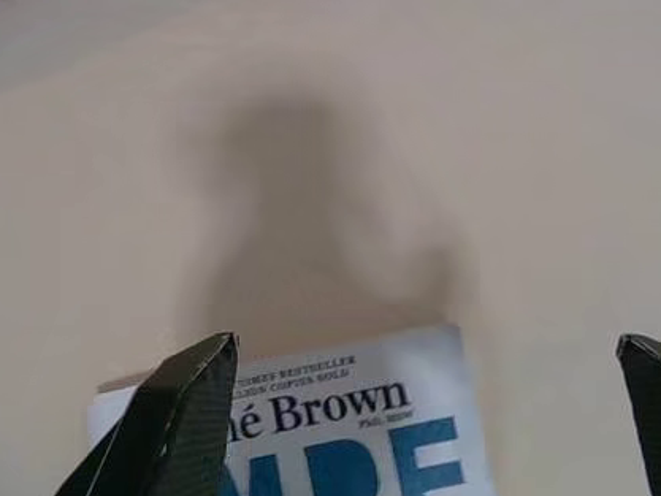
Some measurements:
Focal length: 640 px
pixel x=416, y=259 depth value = 24.8 cm
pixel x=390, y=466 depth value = 21.5 cm
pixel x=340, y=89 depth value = 26.3 cm
